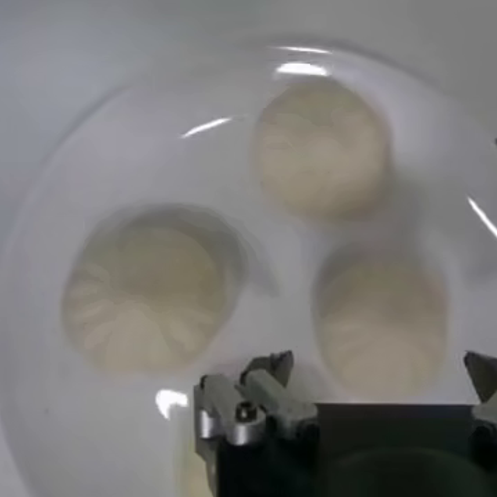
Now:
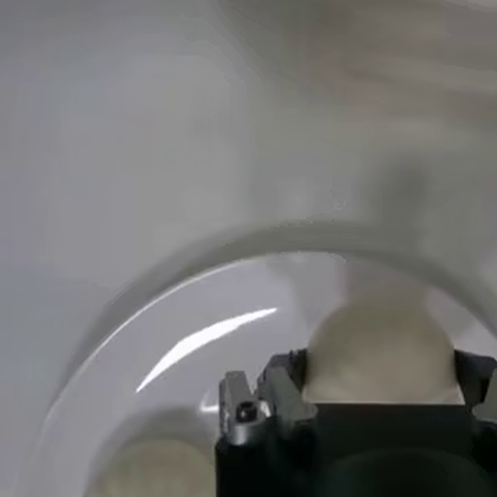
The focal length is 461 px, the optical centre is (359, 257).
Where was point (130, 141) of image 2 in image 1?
out of view
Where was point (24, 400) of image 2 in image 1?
out of view
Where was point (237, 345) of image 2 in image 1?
[231, 148]
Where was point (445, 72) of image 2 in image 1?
out of view
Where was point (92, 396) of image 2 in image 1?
[76, 183]
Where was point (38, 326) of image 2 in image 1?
[12, 120]
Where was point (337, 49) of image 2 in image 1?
out of view
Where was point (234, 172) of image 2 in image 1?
out of view
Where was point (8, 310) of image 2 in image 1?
out of view
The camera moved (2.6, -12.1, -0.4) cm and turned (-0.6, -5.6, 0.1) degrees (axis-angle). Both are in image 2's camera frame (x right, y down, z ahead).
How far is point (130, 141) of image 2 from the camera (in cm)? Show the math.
Same point in image 1: out of view, so can't triangulate
Depth by eye ≈ 29.2 cm
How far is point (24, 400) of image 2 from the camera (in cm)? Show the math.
Same point in image 1: out of view, so can't triangulate
Depth by eye ≈ 27.3 cm
